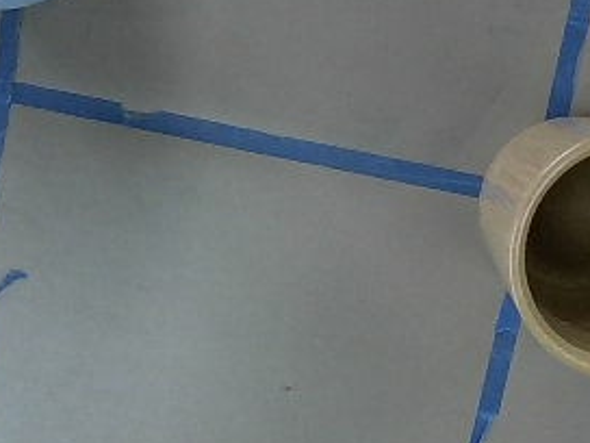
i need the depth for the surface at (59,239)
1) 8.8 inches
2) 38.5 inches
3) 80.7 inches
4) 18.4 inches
4
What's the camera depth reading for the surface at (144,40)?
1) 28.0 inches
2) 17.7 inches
2
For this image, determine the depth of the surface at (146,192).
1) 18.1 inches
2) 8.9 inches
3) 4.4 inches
1
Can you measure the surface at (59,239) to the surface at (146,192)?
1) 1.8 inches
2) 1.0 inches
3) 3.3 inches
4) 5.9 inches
1
